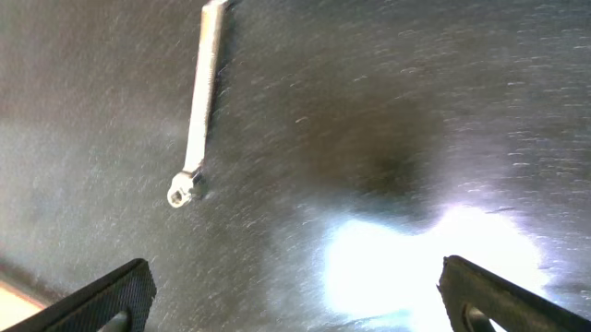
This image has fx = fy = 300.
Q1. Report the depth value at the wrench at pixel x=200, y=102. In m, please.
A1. 0.248 meters.

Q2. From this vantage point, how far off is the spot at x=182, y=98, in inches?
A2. 10.3 inches.

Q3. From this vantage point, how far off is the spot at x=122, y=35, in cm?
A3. 28.5 centimeters.

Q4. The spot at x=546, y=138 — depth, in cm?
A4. 17.6 centimeters.

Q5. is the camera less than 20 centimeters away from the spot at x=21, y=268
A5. No.

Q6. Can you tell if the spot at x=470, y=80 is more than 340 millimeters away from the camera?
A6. No.

